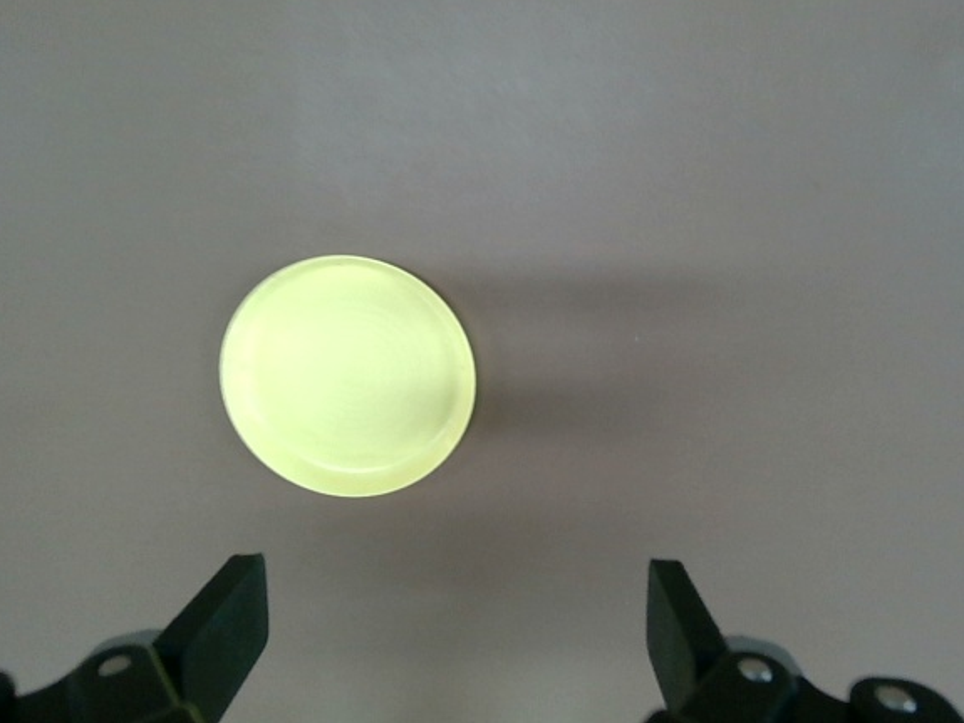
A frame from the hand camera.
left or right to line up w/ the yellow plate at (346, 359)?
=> left
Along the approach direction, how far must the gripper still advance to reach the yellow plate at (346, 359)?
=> 12.8 in
